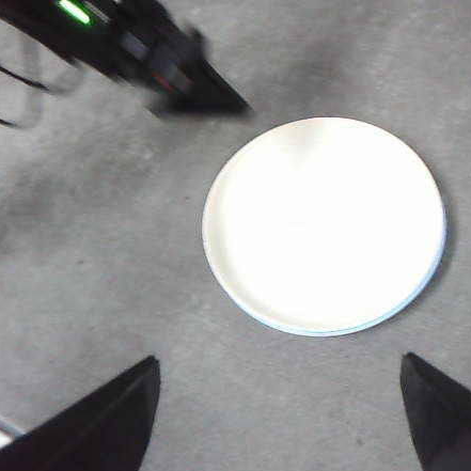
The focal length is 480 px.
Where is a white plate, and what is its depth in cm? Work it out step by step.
Location: (325, 219)
Edge pixels: (210, 265), (438, 189)
Size in pixels = √((438 - 210)² + (265 - 189)²) = 240 px
Physical size ≈ 20.6 cm
Depth = focal length × physical size / size in pixels = 480 × 20.6 / 240 = 41.2 cm
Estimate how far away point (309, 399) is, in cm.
37.5
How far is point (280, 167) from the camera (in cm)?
46.5
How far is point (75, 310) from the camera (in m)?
0.45
